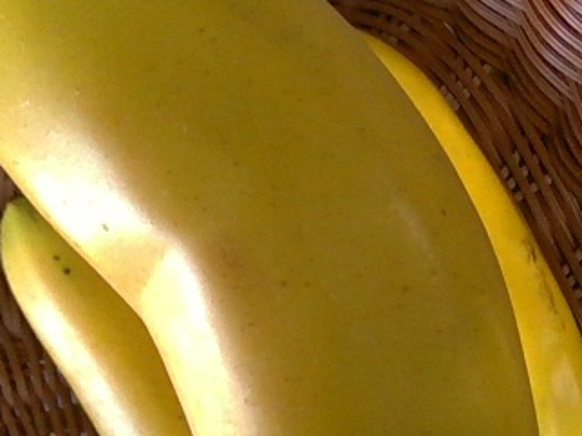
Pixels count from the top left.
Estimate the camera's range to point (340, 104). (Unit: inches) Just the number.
2.8
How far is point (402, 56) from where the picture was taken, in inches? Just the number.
8.7
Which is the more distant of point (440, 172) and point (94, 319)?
point (94, 319)
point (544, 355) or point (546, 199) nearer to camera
point (544, 355)
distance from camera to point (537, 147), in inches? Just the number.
8.6
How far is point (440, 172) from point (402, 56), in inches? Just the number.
6.1
